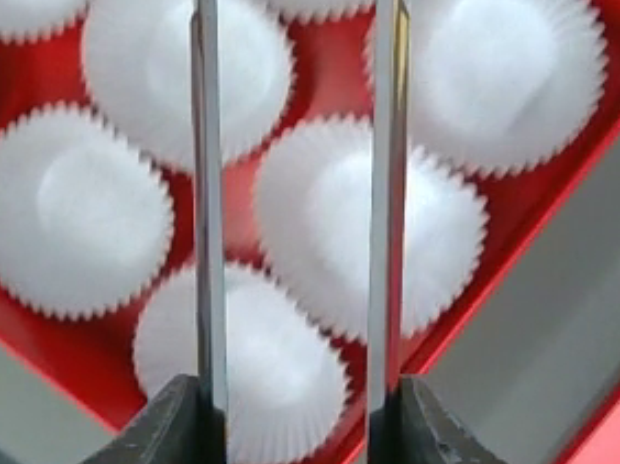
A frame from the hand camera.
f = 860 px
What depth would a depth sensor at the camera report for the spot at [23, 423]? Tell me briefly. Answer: The spot at [23, 423] has a depth from the camera of 13.5 inches.
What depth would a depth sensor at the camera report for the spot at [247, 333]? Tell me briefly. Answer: The spot at [247, 333] has a depth from the camera of 12.1 inches.
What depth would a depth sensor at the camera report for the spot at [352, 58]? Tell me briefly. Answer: The spot at [352, 58] has a depth from the camera of 11.8 inches.
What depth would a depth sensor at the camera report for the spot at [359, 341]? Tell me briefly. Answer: The spot at [359, 341] has a depth from the camera of 11.6 inches.
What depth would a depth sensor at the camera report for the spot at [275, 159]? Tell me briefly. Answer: The spot at [275, 159] has a depth from the camera of 11.4 inches.
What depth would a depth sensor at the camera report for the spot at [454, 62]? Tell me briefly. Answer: The spot at [454, 62] has a depth from the camera of 11.5 inches.
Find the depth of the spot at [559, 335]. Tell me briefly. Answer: The spot at [559, 335] lies at roughly 12.1 inches from the camera.
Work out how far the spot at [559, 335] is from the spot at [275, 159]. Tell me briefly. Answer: The distance separating the spot at [559, 335] and the spot at [275, 159] is roughly 4.7 inches.
